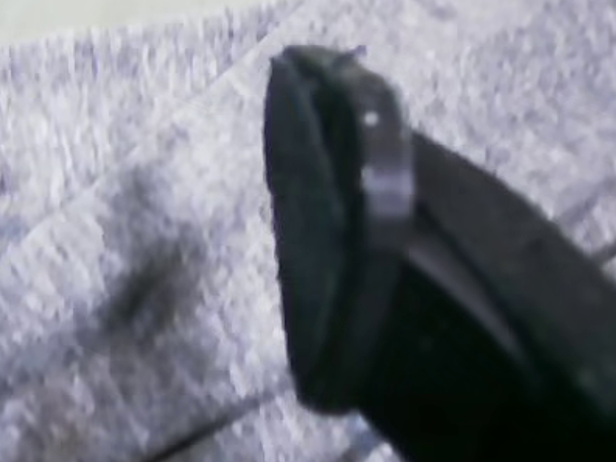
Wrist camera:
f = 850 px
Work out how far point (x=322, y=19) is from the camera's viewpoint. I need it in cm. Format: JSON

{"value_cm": 24.5}

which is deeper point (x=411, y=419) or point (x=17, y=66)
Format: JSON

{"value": "point (x=17, y=66)"}

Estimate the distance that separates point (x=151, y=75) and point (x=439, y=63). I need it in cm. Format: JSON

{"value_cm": 8.0}

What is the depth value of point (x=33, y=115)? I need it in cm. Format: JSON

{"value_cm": 21.8}

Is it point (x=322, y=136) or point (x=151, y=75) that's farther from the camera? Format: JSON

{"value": "point (x=151, y=75)"}

